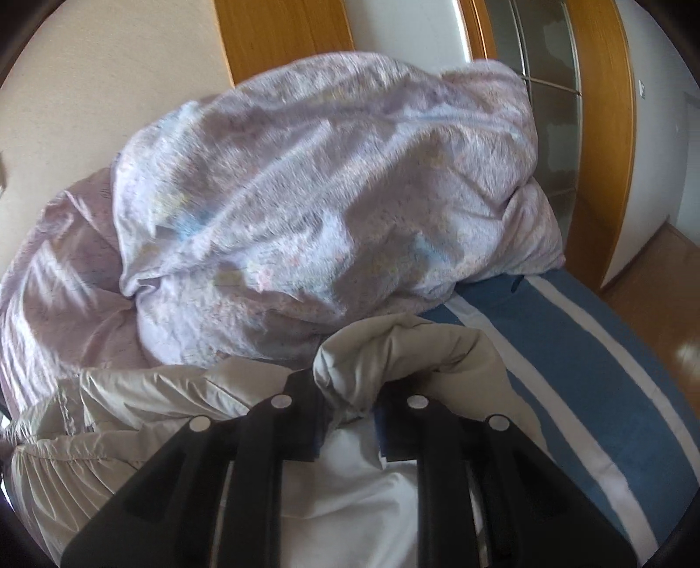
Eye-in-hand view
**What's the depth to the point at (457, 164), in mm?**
244 mm

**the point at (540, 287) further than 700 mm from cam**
Nope

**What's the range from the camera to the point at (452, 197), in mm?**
251 mm

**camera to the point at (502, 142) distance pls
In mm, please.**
240 mm

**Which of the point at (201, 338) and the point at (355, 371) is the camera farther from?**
The point at (201, 338)

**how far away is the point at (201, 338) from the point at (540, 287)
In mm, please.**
409 mm

